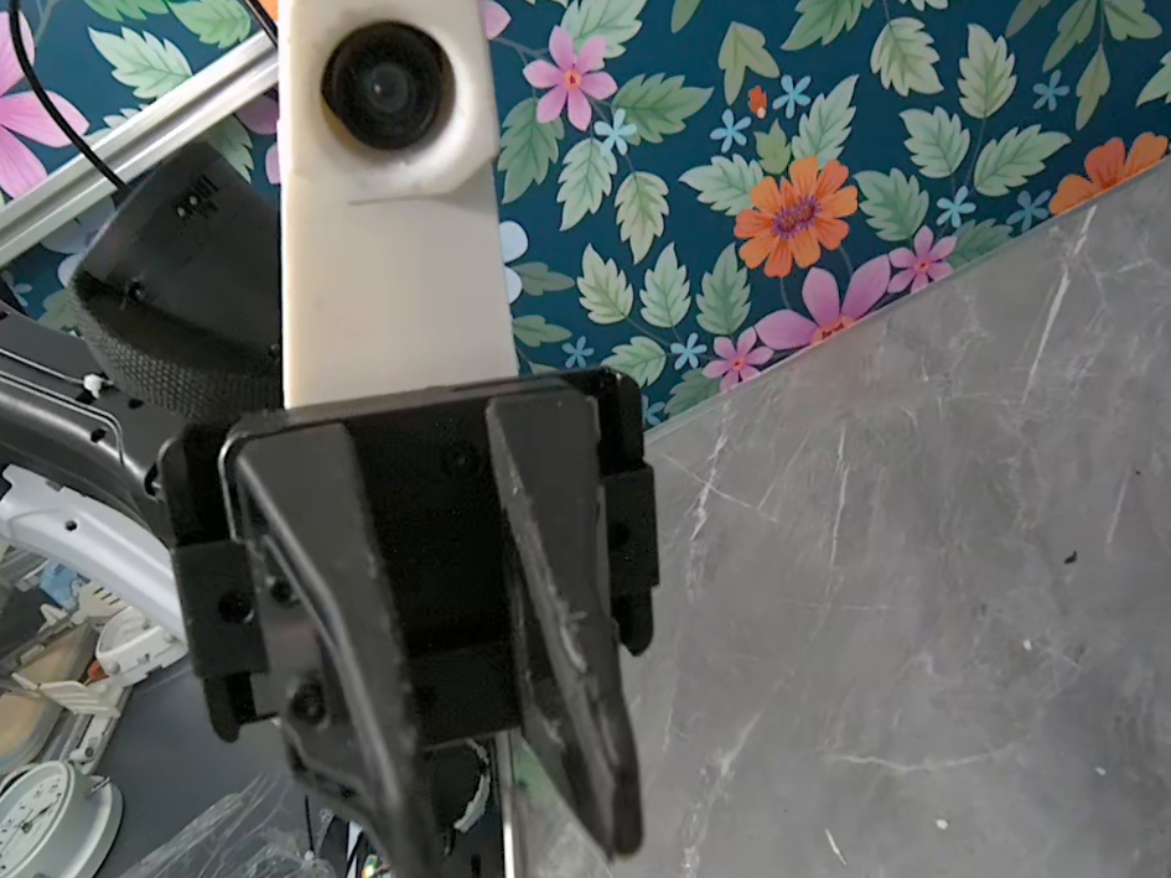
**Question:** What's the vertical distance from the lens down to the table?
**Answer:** about 430 mm

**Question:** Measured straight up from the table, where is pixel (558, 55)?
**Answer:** about 272 mm

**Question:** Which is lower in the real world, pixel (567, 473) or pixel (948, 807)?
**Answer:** pixel (948, 807)

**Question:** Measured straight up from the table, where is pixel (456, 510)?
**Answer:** about 333 mm

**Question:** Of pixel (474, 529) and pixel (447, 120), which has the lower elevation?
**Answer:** pixel (474, 529)

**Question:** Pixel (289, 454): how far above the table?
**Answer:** about 366 mm

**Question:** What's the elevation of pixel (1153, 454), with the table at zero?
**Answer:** about 0 mm

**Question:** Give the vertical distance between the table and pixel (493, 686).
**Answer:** about 301 mm

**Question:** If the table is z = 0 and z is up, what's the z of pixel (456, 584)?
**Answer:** about 320 mm

